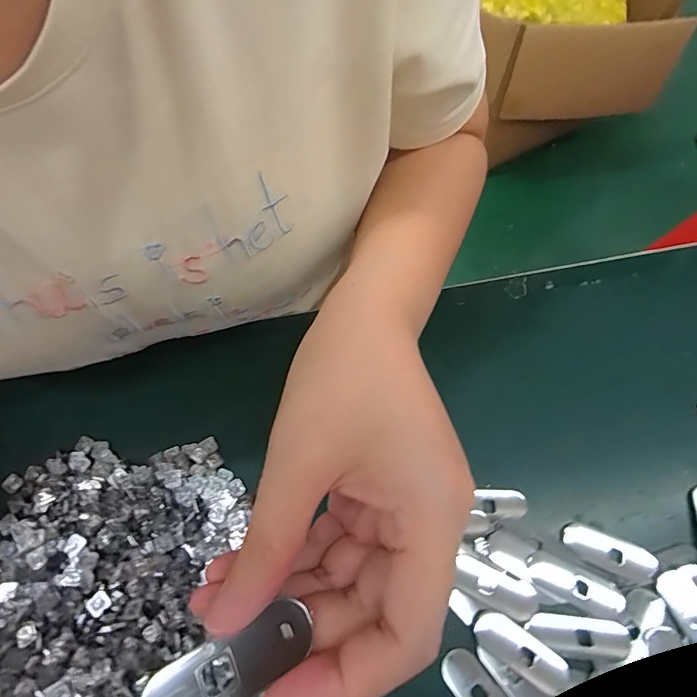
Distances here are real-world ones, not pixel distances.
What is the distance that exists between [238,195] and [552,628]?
27.2 cm

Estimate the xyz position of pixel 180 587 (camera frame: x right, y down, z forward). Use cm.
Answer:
(-9.4, 13.3, 24.4)

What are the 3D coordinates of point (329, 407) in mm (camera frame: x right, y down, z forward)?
(-6, 19, 141)

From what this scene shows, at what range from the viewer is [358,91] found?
0.623 feet

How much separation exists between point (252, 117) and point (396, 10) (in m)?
0.071

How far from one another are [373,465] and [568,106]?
1297 mm

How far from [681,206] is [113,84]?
4.935 feet

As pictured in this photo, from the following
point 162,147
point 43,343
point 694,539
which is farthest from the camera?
point 694,539

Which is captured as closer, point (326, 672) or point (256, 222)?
point (326, 672)

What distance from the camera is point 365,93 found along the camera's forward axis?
0.192 meters

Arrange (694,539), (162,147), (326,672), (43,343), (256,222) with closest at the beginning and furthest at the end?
(326,672), (162,147), (256,222), (43,343), (694,539)

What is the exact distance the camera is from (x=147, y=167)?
172 mm

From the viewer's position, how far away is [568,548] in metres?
0.254

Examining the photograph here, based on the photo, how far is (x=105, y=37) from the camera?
5.62 inches

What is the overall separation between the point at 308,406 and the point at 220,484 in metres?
0.157

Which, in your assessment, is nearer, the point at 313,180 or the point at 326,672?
the point at 326,672

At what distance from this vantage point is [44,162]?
0.532 ft

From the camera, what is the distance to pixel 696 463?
0.270 metres

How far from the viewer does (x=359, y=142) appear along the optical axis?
21.0 centimetres

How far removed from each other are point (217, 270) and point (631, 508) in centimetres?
27.5

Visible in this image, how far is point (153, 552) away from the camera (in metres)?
0.248

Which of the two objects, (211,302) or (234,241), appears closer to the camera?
(234,241)

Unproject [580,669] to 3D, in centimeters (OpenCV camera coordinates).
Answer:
(12.1, 16.8, 22.8)
